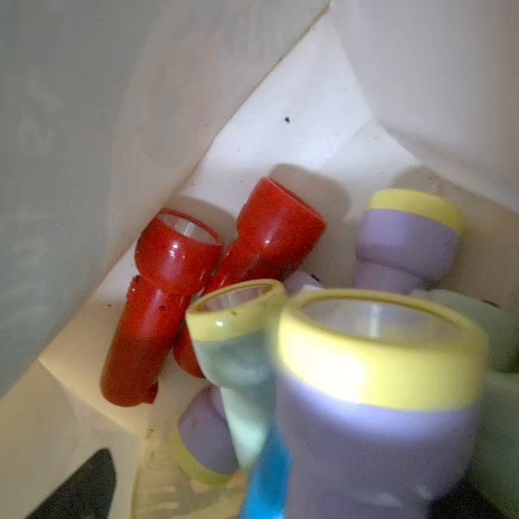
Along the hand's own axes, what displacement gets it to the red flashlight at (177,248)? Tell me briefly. Travel 4.4 cm left, 2.7 cm up and 9.9 cm forward.
